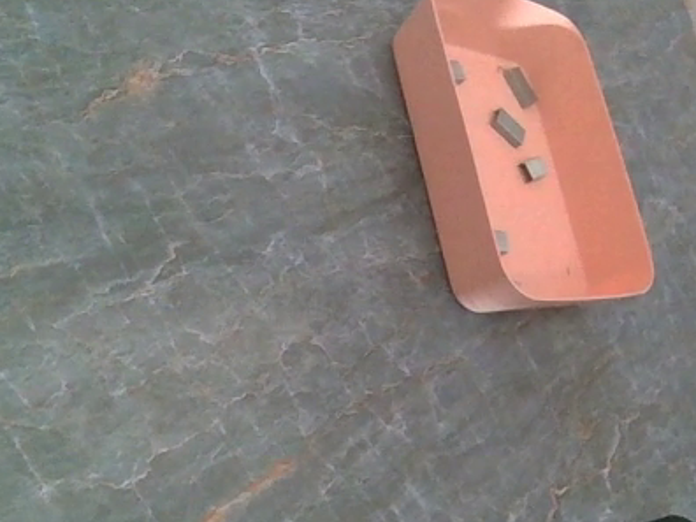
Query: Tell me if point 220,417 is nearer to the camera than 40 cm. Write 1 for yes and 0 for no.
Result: 1
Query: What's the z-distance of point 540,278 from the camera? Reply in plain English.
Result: Roughly 39.6 cm from the viewpoint.
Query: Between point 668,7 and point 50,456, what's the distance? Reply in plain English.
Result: Roughly 64.6 cm in a straight line.
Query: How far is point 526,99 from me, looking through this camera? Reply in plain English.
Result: I'd say 44.2 cm.
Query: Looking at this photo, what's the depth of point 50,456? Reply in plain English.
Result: About 22.9 cm from the camera.
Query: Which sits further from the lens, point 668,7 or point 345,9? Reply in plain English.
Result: Point 668,7, it's more distant.
